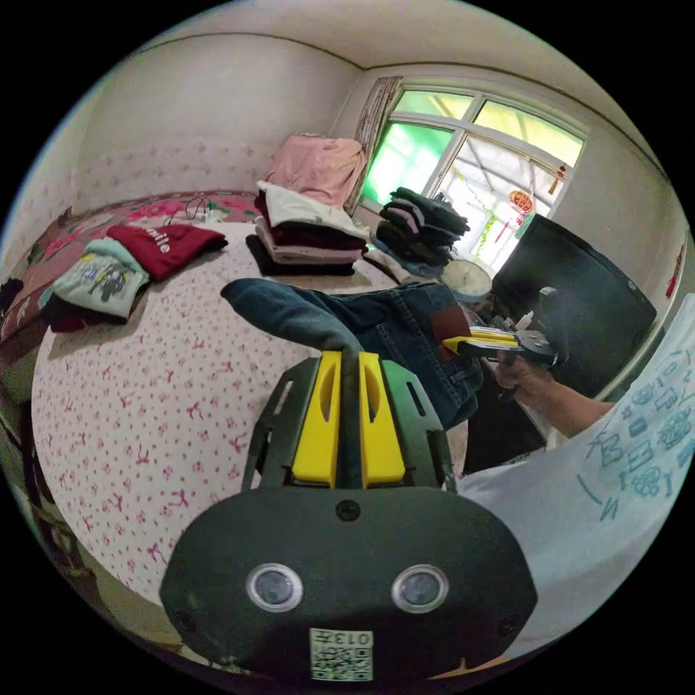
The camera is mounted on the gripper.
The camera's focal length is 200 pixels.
Find the depth of pixel (x=480, y=255). (in millimeters) A rough figure will do.
=> Roughly 3447 mm.
Could you check which is nearer to the camera, pixel (x=426, y=249) or pixel (x=243, y=502)?
=> Pixel (x=243, y=502).
Work out how far pixel (x=418, y=245) is from the camera's viewpoint. (in millimeters) A rough figure will do.
=> Roughly 928 mm.
I'd like the distance from the camera to pixel (x=363, y=187). (in millimeters) A rough figure will do.
=> Roughly 1968 mm.
How far does pixel (x=487, y=307) lie from the point of view of this shot? (in millimeters) A rough figure will do.
=> Roughly 1219 mm.
How much is the distance from pixel (x=434, y=249) to pixel (x=480, y=255)? (in millimeters) A rough figure will do.
=> Roughly 3635 mm.
Please compute the straight-line distance between pixel (x=243, y=502) and pixel (x=487, y=307). (in millimeters) A rough figure will do.
=> Roughly 1585 mm.
Estimate the true distance between pixel (x=363, y=187) and pixel (x=418, y=245). (in millimeters) A rough figure will do.
=> Roughly 1784 mm.
